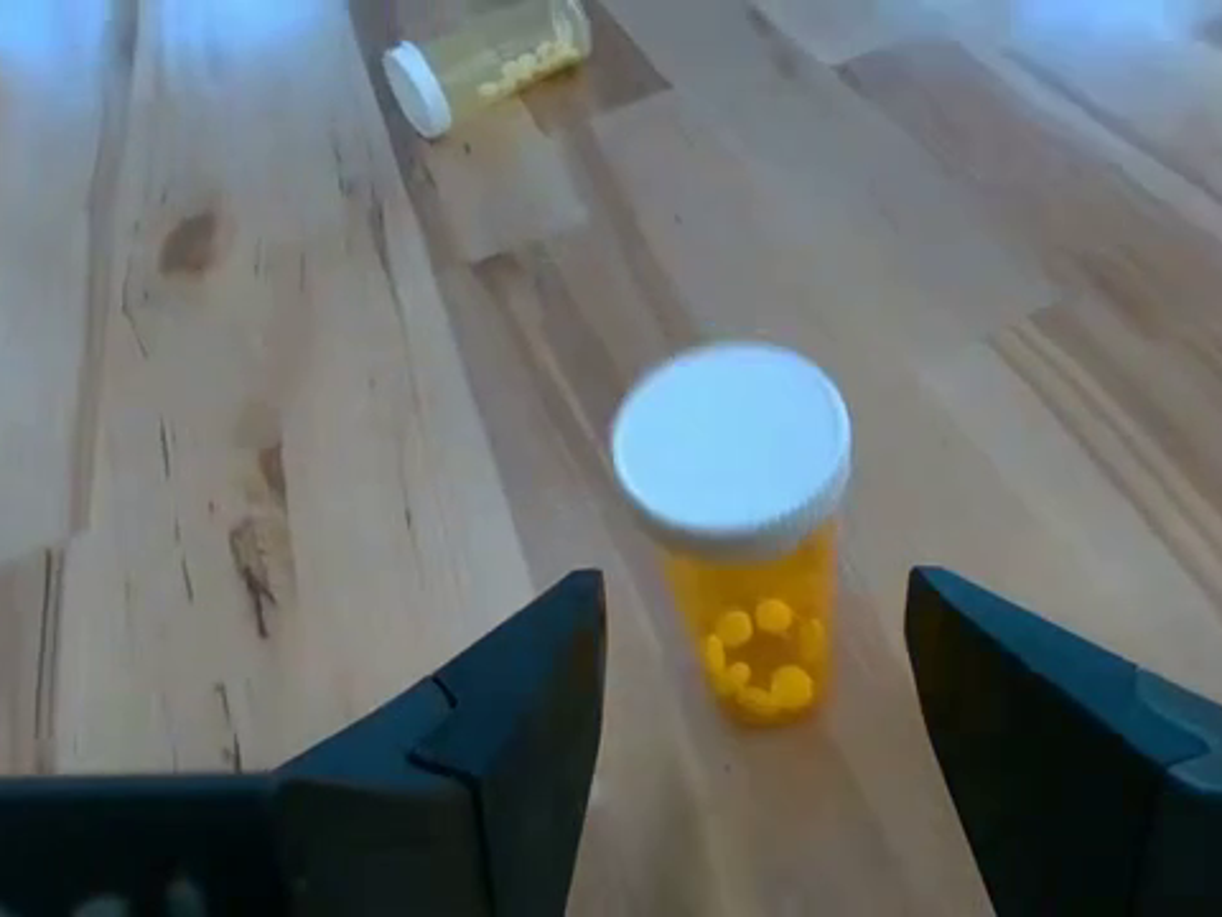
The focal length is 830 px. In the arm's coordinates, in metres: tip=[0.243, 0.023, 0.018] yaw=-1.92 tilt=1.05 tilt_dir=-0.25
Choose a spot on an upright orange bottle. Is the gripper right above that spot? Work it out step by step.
Upright orange bottle: at (742, 520)
Going straight down, the gripper lands at: (771, 600)
Gap right in the image ≈ -0.001 m
Gap up in the image ≈ -0.007 m (measured parallel to the ground, though from here the point appears above the landing spot)
Image right, in the arm's axes = (cos(yaw), sin(yaw)) = (cos(-1.92), sin(-1.92)) = (-0.342, -0.940)
Image up, in the arm's axes = (-sin(yaw), cos(yaw)) = (0.940, -0.342)
Move = gap right * image right + gap up * image up = -0.001 * (-0.342, -0.940) + (-0.007) * (0.940, -0.342) = (-0.006, 0.003) m
New position = tip + move = (0.243, 0.023) + (-0.006, 0.003) = (0.237, 0.026) m
Distance to move = sqrt((-0.006)^2 + 0.003^2) = 0.007 m
Lined up (within 0.02 m)? 0.007 < 0.02, so yes
